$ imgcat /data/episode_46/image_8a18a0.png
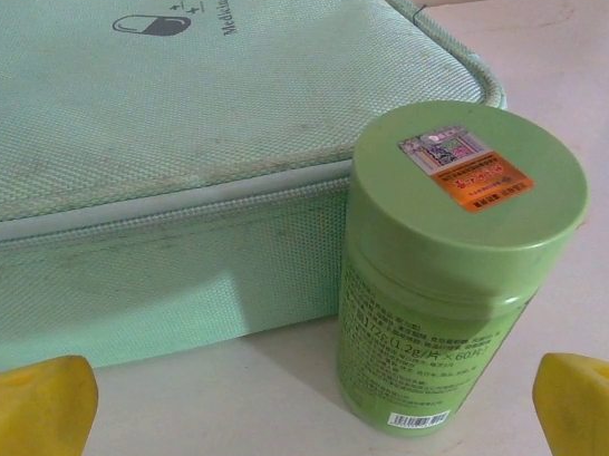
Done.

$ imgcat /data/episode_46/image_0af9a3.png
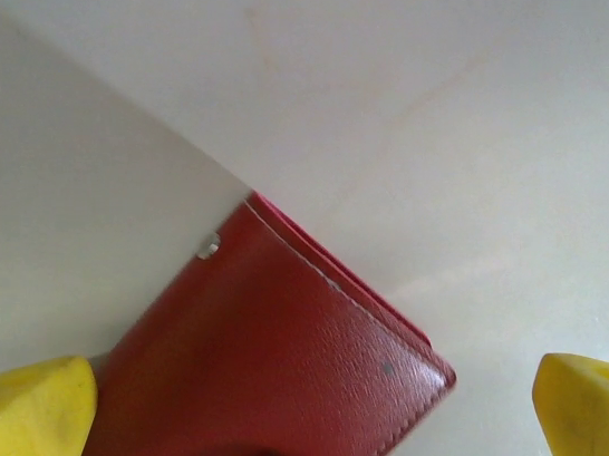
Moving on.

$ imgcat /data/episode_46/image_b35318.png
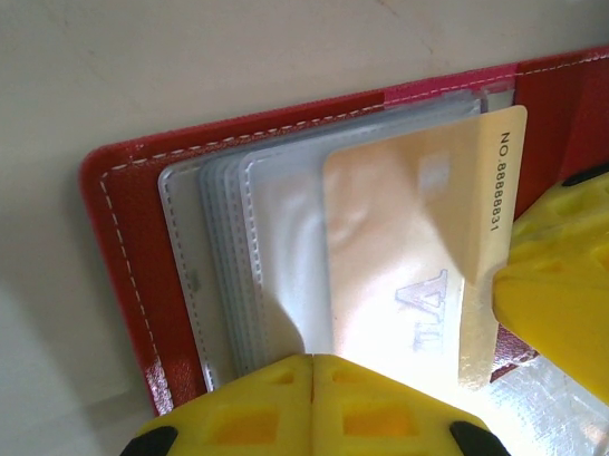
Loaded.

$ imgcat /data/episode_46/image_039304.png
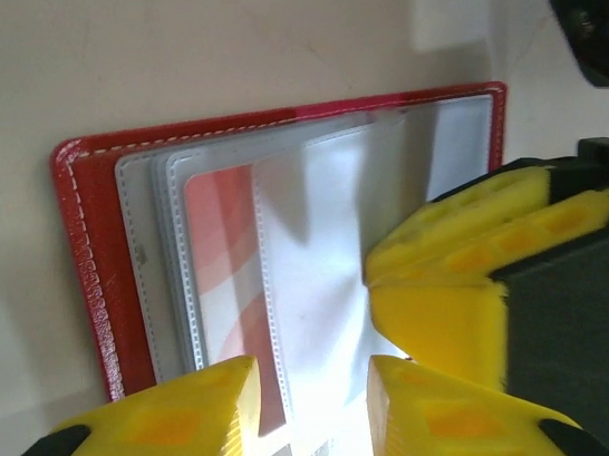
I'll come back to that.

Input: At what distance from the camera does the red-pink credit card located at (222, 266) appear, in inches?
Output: 4.4 in.
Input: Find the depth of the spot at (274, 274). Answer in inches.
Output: 4.8 in.
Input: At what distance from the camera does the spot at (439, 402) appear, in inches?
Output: 2.8 in.
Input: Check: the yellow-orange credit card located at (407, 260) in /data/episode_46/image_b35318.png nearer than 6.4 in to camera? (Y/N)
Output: Y.
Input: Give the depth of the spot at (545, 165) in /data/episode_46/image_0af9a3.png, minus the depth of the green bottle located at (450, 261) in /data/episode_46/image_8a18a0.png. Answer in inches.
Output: 1.7 in.
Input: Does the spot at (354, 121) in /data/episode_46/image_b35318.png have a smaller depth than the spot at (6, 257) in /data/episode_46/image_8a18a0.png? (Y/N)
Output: Y.
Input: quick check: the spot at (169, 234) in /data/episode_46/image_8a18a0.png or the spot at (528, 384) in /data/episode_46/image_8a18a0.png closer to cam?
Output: The spot at (169, 234) in /data/episode_46/image_8a18a0.png.
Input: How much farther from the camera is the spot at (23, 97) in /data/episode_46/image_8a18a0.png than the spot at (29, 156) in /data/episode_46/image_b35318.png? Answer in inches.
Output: 3.0 in.
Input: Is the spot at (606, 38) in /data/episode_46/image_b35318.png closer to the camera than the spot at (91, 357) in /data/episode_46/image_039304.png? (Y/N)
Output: N.
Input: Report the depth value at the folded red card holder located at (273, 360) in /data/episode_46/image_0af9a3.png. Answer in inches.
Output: 4.2 in.
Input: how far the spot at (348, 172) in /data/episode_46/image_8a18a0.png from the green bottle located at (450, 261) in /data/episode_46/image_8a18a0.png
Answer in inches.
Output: 1.9 in.
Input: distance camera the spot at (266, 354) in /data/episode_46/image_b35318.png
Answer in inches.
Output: 3.4 in.
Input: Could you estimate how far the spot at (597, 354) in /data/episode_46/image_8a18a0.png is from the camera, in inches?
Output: 6.9 in.
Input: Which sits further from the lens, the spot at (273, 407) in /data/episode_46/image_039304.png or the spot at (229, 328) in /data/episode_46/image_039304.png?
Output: The spot at (273, 407) in /data/episode_46/image_039304.png.
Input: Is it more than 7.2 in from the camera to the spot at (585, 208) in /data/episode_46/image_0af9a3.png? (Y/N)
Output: N.
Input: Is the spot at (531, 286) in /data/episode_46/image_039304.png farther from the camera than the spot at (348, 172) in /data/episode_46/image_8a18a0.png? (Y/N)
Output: N.
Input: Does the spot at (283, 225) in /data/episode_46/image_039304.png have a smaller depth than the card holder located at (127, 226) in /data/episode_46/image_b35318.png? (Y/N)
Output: N.
